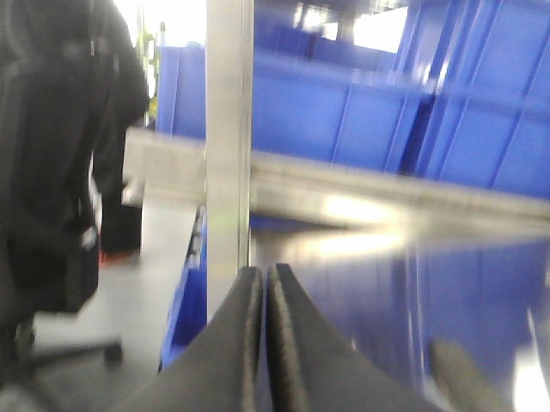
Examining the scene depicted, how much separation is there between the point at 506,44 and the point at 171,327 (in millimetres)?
793

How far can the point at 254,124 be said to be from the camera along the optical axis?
738mm

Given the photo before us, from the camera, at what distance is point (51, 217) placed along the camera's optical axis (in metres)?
1.071

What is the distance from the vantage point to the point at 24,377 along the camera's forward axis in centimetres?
118.7

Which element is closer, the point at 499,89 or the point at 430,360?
the point at 430,360

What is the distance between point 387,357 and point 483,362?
0.280 feet

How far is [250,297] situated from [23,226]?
100.9 centimetres

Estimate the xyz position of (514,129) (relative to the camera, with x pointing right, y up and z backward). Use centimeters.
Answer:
(41.9, 9.8, -72.6)

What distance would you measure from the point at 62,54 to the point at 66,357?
966 millimetres

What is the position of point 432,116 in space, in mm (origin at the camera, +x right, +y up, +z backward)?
(287, 122, -738)

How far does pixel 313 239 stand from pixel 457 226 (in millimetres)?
240

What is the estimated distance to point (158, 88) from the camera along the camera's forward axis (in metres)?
0.700

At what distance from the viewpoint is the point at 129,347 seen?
5.169ft

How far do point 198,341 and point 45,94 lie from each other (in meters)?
0.978

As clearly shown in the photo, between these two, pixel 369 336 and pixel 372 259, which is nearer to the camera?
pixel 369 336

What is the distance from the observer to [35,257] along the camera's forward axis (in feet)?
3.391

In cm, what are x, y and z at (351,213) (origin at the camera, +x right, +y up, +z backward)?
(13.2, -4.1, -65.5)

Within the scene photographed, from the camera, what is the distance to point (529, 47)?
686mm

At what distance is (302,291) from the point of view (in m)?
0.102

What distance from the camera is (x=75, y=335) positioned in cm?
162.4

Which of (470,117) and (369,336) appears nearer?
(369,336)

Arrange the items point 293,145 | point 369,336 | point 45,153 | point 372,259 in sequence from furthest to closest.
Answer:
point 45,153
point 293,145
point 372,259
point 369,336

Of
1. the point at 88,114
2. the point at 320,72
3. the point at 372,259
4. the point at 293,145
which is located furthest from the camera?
the point at 88,114
